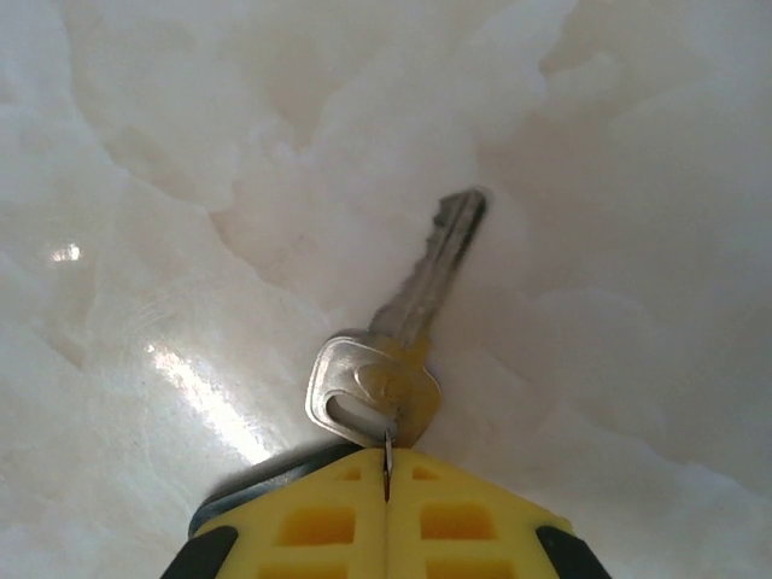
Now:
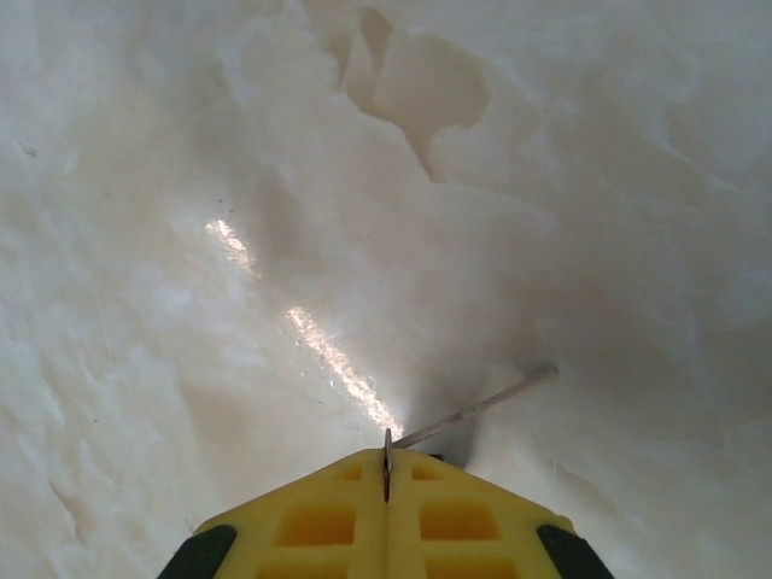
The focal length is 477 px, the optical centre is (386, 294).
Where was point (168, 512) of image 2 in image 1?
out of view
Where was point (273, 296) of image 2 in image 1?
out of view
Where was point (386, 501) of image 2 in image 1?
on the gripper
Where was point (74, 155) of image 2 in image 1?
out of view
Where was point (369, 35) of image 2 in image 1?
out of view
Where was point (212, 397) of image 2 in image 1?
out of view
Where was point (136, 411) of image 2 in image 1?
out of view
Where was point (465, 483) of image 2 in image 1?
on the gripper
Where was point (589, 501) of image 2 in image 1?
out of view
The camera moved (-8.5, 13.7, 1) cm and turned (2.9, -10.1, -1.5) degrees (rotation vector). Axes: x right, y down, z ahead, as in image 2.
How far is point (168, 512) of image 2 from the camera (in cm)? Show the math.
Match in image 1: out of view, so can't triangulate
Estimated depth: about 16.5 cm
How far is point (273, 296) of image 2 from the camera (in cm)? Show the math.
Match in image 1: out of view, so can't triangulate
Estimated depth: about 13.9 cm
